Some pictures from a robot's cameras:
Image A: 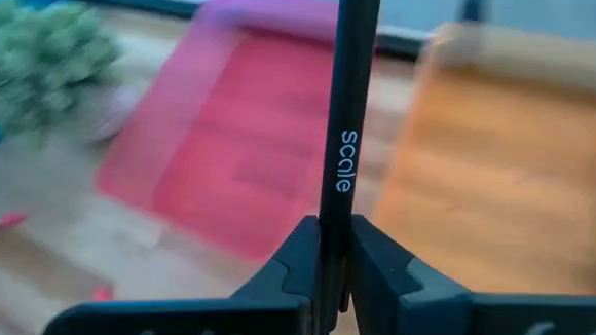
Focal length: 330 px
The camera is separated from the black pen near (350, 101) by 85mm.
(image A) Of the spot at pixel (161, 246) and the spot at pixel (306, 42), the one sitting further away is the spot at pixel (306, 42).
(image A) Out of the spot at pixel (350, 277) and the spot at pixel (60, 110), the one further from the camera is the spot at pixel (60, 110).
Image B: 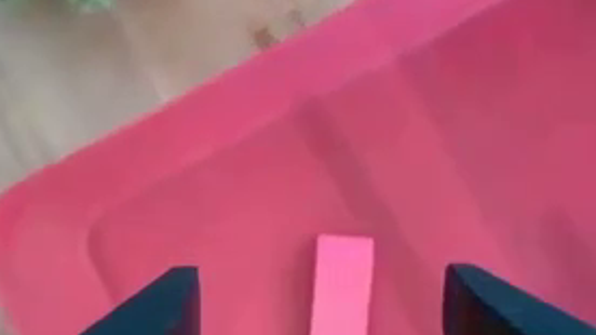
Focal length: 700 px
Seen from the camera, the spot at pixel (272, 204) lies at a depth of 278mm.
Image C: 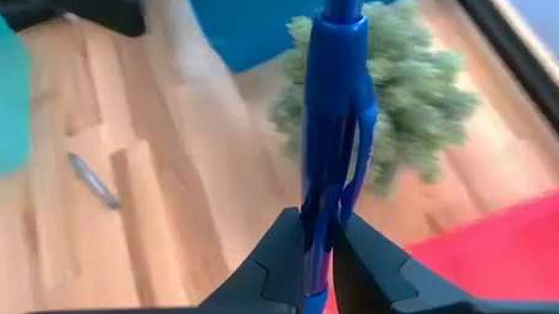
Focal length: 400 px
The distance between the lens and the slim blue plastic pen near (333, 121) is 81mm.
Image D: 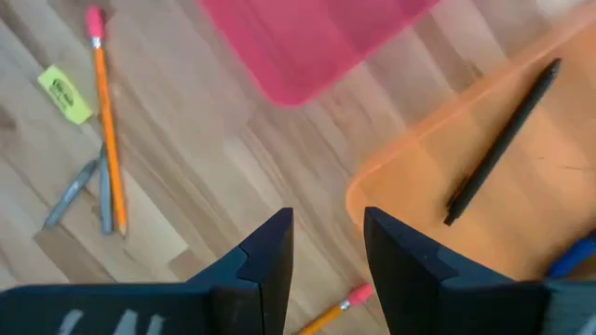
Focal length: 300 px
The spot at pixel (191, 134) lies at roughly 265mm from the camera.
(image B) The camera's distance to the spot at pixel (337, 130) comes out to 279mm.
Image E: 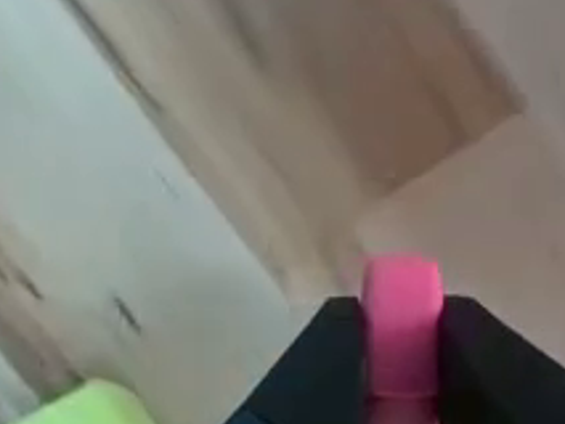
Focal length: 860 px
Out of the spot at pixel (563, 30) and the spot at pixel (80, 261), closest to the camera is the spot at pixel (563, 30).
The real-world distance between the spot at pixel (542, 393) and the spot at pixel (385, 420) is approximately 23mm.
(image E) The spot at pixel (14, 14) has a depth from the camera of 122mm.
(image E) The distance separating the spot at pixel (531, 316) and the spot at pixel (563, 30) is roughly 41mm.
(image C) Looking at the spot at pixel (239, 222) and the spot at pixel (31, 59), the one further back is the spot at pixel (31, 59).
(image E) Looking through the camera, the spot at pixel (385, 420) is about 97mm away.
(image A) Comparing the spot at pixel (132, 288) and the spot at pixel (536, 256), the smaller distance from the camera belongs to the spot at pixel (536, 256).
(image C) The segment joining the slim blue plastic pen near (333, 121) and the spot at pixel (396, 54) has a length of 203mm.
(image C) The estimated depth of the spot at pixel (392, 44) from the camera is 264mm.
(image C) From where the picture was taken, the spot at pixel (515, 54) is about 389mm away.
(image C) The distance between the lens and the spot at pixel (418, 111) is 258mm.
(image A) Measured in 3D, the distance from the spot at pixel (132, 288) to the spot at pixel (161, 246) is 47mm.
